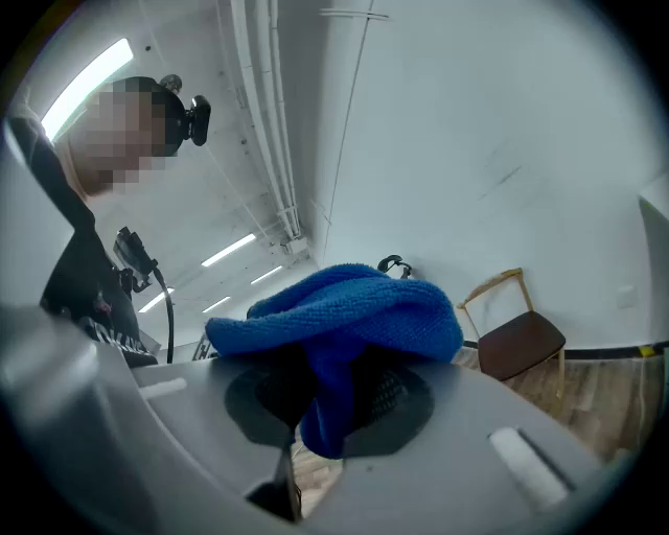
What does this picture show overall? A fisheye view from a gripper holding a blue cloth in a white-walled room, with a person with a blurred face on the left and a wooden chair on the right.
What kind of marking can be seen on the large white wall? Dark scuff marks
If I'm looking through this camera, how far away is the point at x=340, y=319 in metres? 0.068
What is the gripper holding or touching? A blue cloth
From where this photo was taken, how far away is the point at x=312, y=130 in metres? 1.552
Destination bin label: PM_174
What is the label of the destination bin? PM_174
